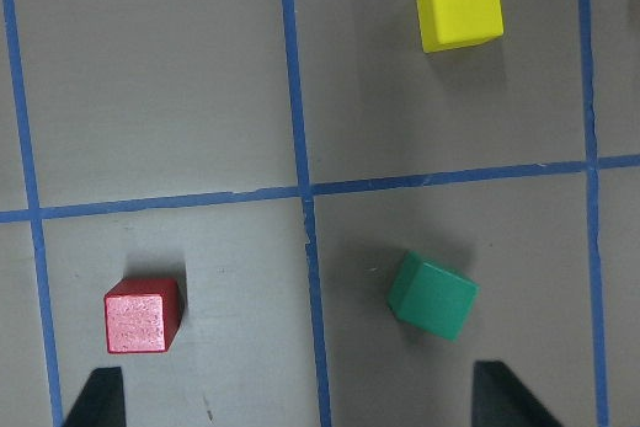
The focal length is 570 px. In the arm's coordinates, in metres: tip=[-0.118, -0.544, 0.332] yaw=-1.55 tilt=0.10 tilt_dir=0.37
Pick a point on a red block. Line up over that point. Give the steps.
Red block: at (143, 305)
Where the gripper would land: (280, 229)
Error right in the picture: about -0.111 m
Error up in the picture: about -0.052 m
Picture right, in the arm's axes = (cos(yaw), sin(yaw)) = (cos(-1.55), sin(-1.55)) = (0.021, -1.000)
Picture up, in the arm's axes = (-sin(yaw), cos(yaw)) = (1.000, 0.021)
Move = error right * picture right + error up * picture up = -0.111 * (0.021, -1.000) + (-0.052) * (1.000, 0.021) = (-0.054, 0.110) m
New position = tip + move = (-0.118, -0.544) + (-0.054, 0.110) = (-0.172, -0.434) m
Distance to move = sqrt((-0.054)^2 + 0.110^2) = 0.123 m
Lined up before the move (within 0.02 m)? 0.123 >= 0.02, so no
